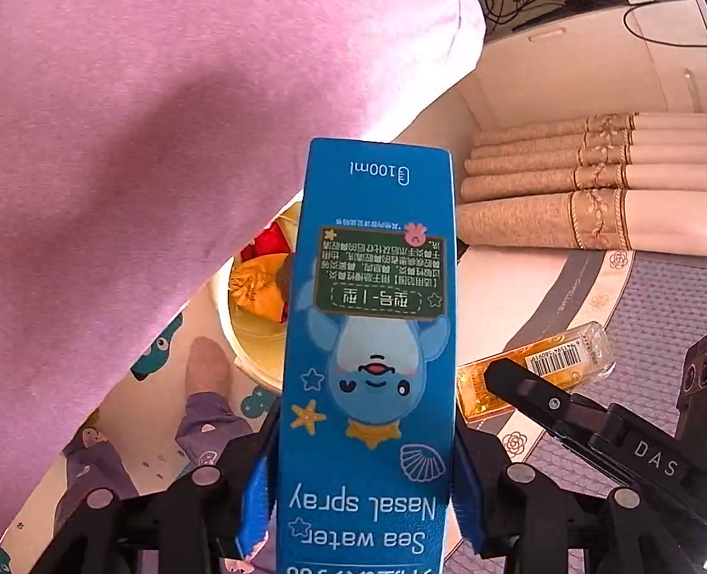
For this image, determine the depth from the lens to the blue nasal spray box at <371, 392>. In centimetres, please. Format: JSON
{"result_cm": 8}
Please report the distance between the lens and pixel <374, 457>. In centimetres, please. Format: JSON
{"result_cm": 8}
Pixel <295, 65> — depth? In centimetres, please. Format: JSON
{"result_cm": 17}
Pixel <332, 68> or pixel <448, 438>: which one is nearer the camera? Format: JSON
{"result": "pixel <448, 438>"}
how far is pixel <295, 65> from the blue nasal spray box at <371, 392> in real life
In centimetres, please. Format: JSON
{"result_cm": 17}
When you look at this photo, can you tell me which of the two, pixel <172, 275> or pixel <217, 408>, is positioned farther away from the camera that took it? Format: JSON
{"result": "pixel <217, 408>"}
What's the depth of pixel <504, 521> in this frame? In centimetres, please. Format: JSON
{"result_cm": 6}
